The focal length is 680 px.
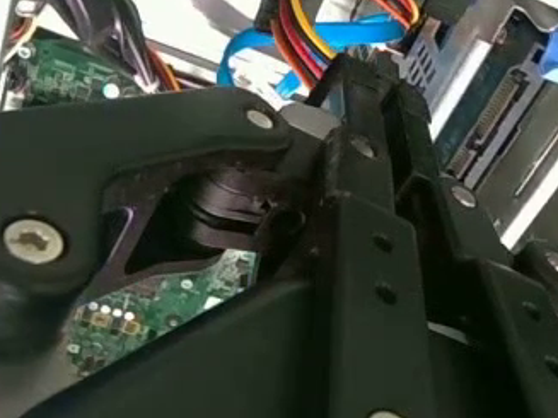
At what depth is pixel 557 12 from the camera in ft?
0.543

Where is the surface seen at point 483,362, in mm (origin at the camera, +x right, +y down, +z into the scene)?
(27, 20, 89)

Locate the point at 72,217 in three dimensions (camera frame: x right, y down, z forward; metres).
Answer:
(-0.022, 0.001, 0.076)

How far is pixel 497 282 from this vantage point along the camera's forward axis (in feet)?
0.314

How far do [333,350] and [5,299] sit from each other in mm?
32

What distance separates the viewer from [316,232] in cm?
9.6

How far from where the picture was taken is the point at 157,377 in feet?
0.225

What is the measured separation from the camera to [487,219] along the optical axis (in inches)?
4.79

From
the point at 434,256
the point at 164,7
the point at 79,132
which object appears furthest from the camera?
the point at 164,7

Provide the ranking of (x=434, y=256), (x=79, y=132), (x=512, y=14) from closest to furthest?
(x=79, y=132)
(x=434, y=256)
(x=512, y=14)

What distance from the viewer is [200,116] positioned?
0.342ft

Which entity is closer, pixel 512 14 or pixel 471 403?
pixel 471 403

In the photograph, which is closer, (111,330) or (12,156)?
(12,156)

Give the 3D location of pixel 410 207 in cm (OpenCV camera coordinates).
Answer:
(2.5, 0.0, 12.9)

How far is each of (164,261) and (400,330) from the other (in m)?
0.042

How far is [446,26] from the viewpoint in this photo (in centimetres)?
21.3

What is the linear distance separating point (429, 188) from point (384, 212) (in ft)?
0.097

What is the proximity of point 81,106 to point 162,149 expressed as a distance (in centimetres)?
1.2

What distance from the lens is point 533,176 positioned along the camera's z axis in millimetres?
196

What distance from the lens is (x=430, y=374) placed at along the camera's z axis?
7.4 centimetres

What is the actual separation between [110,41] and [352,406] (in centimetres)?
21.6

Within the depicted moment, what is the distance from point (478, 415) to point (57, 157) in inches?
2.31
